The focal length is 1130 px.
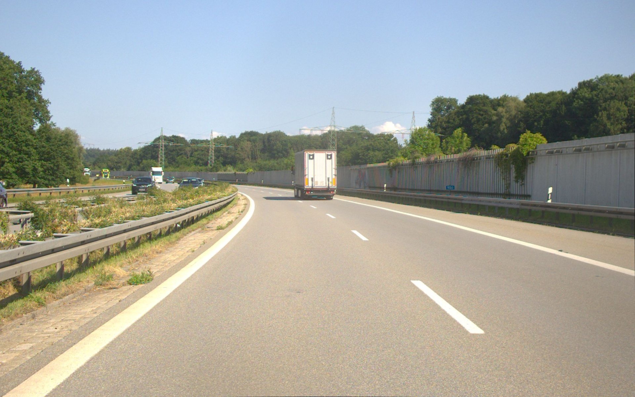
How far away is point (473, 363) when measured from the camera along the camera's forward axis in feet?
30.7

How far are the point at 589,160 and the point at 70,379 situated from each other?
3687cm

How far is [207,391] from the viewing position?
324 inches

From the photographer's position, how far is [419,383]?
8.54 m

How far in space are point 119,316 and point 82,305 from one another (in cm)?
175

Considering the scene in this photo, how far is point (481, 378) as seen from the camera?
8.69 meters

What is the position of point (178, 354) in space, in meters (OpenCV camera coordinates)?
(-1.21, 1.40, 10.03)

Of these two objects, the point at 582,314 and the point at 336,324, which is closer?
the point at 336,324

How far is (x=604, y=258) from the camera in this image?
21382mm

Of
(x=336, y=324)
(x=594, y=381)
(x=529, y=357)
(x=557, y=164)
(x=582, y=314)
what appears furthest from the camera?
(x=557, y=164)

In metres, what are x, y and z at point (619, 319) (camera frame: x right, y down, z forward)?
(3.31, 1.35, 12.36)

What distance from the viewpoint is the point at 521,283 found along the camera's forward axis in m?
16.7

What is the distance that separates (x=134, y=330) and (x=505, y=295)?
5.51 metres

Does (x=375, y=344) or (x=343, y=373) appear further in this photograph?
(x=375, y=344)

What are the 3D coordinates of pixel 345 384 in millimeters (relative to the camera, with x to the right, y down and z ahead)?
(224, 1404, 8441)

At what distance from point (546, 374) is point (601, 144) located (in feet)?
111

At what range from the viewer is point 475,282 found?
16.9 metres

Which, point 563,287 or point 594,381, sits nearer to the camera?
point 594,381

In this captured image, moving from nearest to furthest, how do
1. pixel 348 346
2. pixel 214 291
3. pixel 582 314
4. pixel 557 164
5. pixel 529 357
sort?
pixel 529 357
pixel 348 346
pixel 582 314
pixel 214 291
pixel 557 164

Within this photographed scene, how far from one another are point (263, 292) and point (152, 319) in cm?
321

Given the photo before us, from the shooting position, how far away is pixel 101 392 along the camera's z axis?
8101 millimetres

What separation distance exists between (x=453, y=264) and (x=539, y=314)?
23.8 ft

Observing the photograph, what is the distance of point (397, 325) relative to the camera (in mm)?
11858
